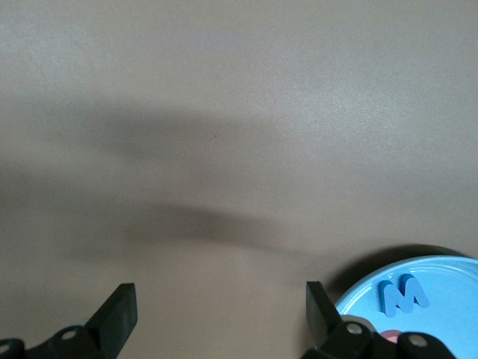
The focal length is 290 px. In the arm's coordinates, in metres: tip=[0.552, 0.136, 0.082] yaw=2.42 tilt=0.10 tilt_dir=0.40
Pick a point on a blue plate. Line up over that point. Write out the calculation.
Blue plate: at (455, 298)
Going straight down, the gripper lands at: (231, 230)
Error right in the picture: about 0.196 m
Error up in the picture: about -0.064 m
Picture right, in the arm's axes = (cos(yaw), sin(yaw)) = (cos(2.42), sin(2.42)) = (-0.751, 0.661)
Picture up, in the arm's axes = (-sin(yaw), cos(yaw)) = (-0.661, -0.751)
Move = error right * picture right + error up * picture up = 0.196 * (-0.751, 0.661) + (-0.064) * (-0.661, -0.751) = (-0.105, 0.178) m
Goal = tip + move = (0.552, 0.136) + (-0.105, 0.178) = (0.447, 0.314) m
Distance to move = sqrt((-0.105)^2 + 0.178^2) = 0.207 m
Lined up before the move (within 0.02 m)? 0.207 >= 0.02, so no
